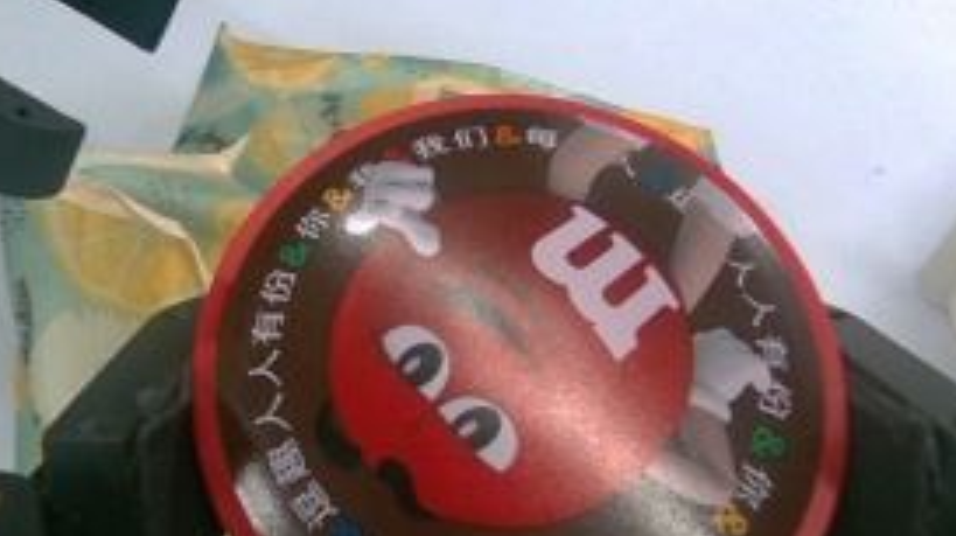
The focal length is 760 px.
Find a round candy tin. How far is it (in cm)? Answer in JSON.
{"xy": [520, 376], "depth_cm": 7.7}
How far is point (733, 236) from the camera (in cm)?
8.3
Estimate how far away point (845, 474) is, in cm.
7.9
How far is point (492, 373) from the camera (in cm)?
7.7
